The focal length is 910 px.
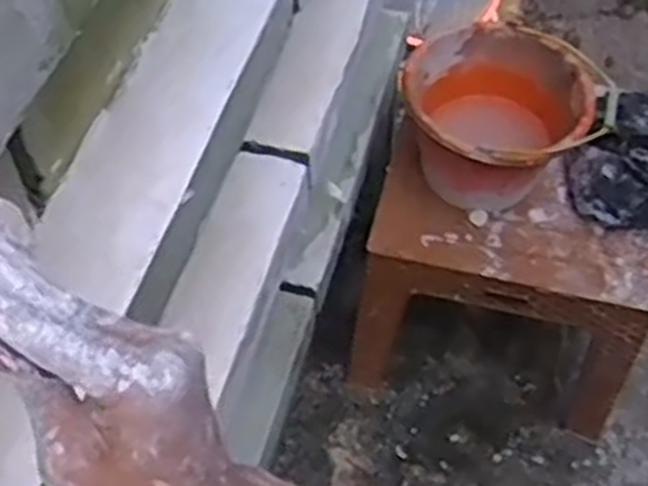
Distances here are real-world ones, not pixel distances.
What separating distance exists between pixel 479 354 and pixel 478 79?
1.898ft

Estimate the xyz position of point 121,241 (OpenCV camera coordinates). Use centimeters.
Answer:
(-14.3, -0.1, 65.5)

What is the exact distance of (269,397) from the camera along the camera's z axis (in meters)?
1.20

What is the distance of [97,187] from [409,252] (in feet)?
2.56

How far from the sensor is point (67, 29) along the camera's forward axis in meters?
0.46

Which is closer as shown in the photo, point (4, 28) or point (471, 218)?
point (4, 28)

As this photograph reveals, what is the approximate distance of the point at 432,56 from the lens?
1420 mm

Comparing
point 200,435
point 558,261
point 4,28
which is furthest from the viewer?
point 558,261

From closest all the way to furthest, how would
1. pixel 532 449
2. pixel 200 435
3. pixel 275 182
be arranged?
pixel 200 435 < pixel 275 182 < pixel 532 449

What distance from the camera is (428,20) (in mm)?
2078

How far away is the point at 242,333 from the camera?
0.95 m

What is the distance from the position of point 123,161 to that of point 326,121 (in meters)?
0.47

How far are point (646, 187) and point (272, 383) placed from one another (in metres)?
0.62

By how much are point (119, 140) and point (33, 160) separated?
0.269 ft

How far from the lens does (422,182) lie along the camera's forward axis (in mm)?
1451

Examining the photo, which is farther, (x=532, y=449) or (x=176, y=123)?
(x=532, y=449)

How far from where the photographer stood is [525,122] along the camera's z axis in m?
1.48

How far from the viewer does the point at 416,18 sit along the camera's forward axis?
6.782 feet

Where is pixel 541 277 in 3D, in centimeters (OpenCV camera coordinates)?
(32.8, 5.1, 136.2)

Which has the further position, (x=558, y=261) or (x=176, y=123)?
(x=558, y=261)

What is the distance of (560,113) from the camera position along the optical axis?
56.98 inches

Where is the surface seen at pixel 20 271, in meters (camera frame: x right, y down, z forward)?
(-0.115, 0.011, 0.357)

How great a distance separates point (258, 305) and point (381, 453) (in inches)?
31.70
